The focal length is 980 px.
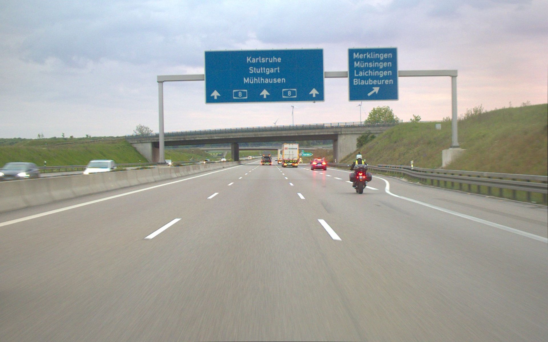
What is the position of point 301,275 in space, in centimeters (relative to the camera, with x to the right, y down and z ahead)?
(38, 137, 1255)

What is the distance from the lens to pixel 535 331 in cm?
869

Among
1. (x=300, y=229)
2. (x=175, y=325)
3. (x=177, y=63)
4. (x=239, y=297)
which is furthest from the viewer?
(x=177, y=63)

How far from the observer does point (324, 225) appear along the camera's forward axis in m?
21.5

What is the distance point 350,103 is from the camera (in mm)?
74626

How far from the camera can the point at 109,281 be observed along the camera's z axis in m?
11.9

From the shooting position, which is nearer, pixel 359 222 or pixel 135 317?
pixel 135 317

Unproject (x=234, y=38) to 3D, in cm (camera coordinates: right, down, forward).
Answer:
(-288, -974, 7439)

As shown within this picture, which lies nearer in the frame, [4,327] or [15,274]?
[4,327]

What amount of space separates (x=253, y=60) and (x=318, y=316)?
65.7 m

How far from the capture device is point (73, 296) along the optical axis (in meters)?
10.6

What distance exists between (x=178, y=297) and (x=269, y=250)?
536 centimetres

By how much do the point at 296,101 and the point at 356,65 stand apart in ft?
17.1

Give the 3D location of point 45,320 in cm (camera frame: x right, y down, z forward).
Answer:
(-211, 141, 907)

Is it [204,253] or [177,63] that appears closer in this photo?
[204,253]

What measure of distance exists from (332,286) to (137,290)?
7.52ft

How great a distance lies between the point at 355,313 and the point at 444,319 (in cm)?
88

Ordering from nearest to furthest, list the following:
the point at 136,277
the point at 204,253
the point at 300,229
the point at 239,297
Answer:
the point at 239,297 → the point at 136,277 → the point at 204,253 → the point at 300,229

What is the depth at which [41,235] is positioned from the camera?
60.8 ft

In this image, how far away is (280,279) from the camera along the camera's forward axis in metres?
12.1

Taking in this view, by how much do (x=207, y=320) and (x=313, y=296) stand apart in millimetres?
2009

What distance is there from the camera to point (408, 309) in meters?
9.82

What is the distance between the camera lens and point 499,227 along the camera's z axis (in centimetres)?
2131
